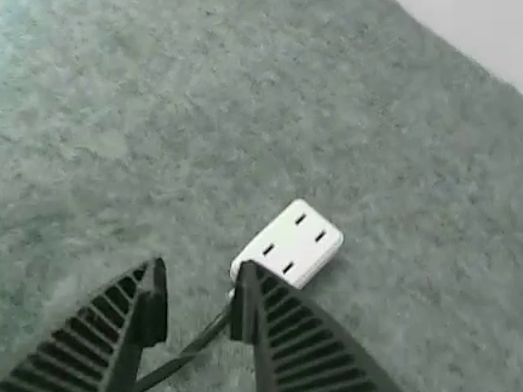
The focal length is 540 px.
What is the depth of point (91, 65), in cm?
32.8
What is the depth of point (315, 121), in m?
0.331
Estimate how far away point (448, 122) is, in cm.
34.8
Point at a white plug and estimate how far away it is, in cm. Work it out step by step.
Location: (299, 242)
Endpoints: (261, 230), (309, 278)
Apparent size = √((309 - 261)² + (278 - 230)²) = 68 px
Real size ≈ 3.1 cm
Distance = focal length · real size / apparent size = 540 · 3.1 / 68 = 24.6 cm
